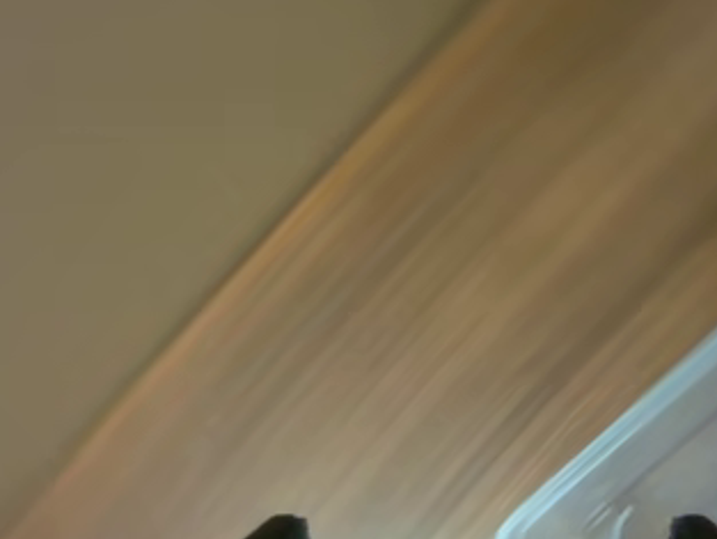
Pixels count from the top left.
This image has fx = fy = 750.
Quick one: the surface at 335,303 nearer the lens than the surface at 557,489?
no
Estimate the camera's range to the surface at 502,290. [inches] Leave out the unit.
17.6
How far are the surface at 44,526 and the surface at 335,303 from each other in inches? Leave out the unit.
10.9
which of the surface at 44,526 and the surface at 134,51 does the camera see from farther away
surface at 44,526
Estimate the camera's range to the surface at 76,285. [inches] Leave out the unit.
18.9
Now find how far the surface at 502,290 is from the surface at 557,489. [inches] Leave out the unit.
6.6
